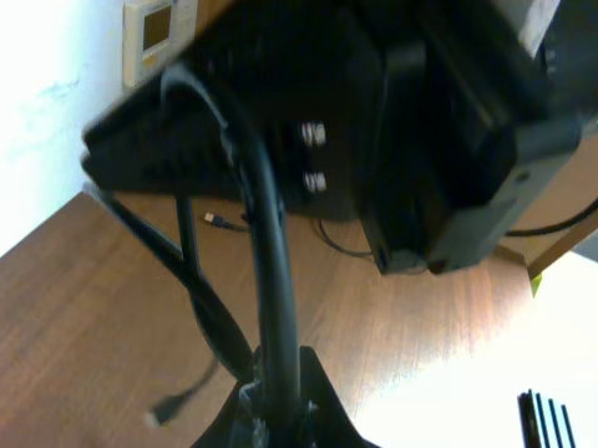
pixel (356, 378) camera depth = 54.3cm
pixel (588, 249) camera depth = 258.6cm
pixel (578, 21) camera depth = 9.6cm
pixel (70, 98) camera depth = 51.8cm
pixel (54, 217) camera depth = 58.3cm
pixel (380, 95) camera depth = 8.5cm
